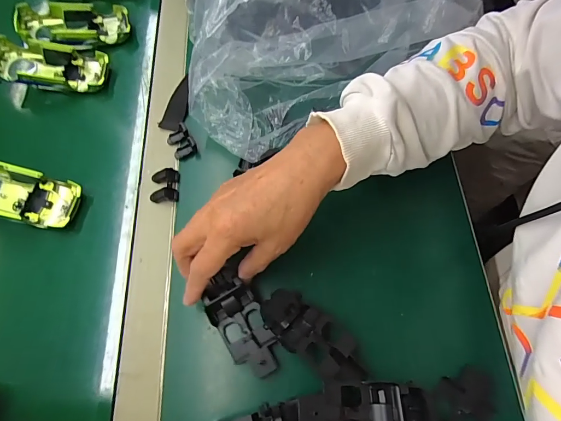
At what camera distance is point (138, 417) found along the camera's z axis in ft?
0.949

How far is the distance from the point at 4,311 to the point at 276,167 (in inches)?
11.71

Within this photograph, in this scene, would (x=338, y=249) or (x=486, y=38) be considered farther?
(x=338, y=249)

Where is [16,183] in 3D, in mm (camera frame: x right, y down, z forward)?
(-296, -30, 383)

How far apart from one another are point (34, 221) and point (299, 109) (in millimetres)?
308

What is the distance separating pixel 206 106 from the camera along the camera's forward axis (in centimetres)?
36.9

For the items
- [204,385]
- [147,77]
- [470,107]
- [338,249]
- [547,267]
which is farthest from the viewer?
[147,77]

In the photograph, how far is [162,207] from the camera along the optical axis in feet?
1.199

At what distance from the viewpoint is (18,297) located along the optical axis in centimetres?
33.4

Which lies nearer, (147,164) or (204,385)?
(204,385)

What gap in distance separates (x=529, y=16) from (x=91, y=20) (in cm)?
51.5

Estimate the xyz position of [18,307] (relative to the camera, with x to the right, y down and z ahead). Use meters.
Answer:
(-0.254, 0.094, 0.332)

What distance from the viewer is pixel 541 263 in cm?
24.7

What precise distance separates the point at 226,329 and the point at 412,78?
27.0cm

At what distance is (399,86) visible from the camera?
0.902ft

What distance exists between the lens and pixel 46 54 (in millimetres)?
442

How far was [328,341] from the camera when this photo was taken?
29.0cm

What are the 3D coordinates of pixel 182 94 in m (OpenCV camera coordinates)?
(-0.117, -0.138, 0.409)

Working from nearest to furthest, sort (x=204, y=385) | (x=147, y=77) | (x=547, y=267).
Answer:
1. (x=547, y=267)
2. (x=204, y=385)
3. (x=147, y=77)

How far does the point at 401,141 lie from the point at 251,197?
0.415 feet

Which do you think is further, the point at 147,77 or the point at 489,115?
the point at 147,77

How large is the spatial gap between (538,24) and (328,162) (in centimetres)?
17.8

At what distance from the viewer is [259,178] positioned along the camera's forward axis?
0.873ft
